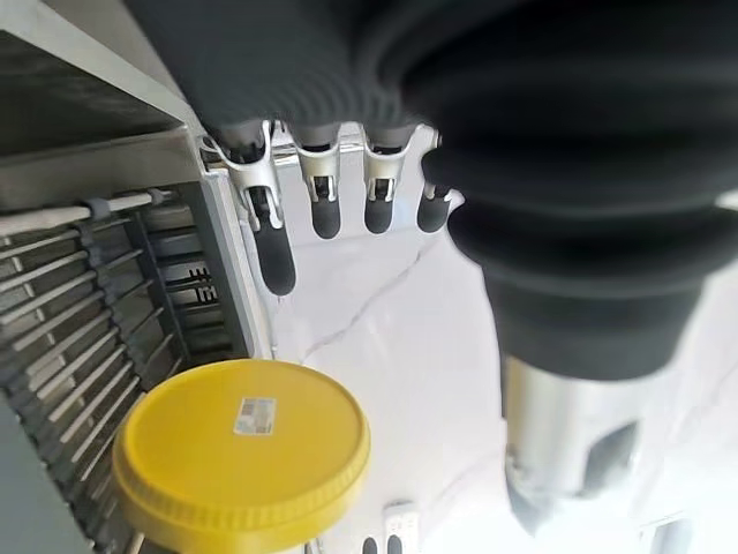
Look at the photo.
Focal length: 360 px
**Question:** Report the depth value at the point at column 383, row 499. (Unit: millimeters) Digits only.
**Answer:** 793

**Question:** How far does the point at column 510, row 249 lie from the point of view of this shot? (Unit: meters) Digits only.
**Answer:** 0.065

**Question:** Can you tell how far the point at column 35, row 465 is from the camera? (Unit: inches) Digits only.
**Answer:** 4.0

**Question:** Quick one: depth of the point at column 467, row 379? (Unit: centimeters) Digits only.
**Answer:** 72.6

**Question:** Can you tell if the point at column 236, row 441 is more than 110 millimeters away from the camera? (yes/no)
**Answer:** Yes

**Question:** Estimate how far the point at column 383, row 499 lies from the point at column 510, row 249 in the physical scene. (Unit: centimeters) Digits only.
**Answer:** 85.4

